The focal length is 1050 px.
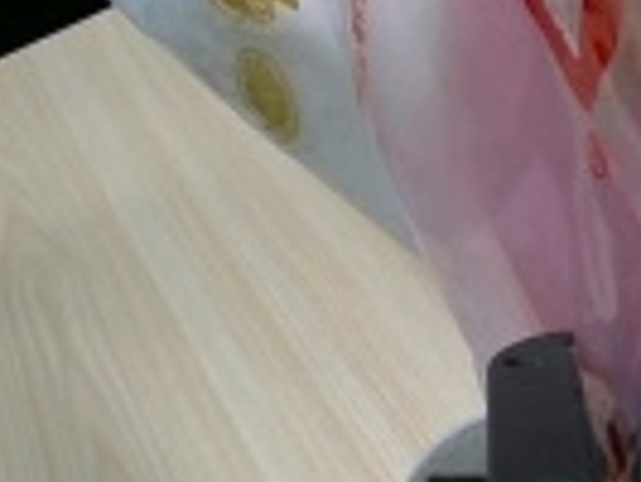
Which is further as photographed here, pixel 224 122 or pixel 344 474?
pixel 224 122

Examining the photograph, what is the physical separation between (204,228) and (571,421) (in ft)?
1.069

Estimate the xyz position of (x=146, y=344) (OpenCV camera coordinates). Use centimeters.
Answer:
(-5.7, 3.6, 36.7)

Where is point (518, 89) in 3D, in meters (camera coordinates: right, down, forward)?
(0.020, -0.015, 0.108)

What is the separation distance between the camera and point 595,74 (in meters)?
0.092

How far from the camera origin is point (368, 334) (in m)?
0.334

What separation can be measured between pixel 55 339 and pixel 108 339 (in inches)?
0.87

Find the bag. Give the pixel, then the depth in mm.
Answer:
(628, 45), 86 mm

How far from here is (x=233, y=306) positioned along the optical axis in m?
0.367

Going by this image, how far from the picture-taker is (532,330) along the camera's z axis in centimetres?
12.4

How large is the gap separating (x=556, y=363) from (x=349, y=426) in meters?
0.208

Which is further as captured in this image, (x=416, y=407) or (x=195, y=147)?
(x=195, y=147)

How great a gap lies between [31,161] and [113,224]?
8.0 cm

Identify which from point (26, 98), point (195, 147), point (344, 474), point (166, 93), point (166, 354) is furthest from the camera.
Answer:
point (26, 98)

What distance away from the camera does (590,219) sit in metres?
0.100

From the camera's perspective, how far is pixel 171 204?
428mm

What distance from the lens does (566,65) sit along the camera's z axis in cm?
9.6

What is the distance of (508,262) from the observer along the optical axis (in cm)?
12.5
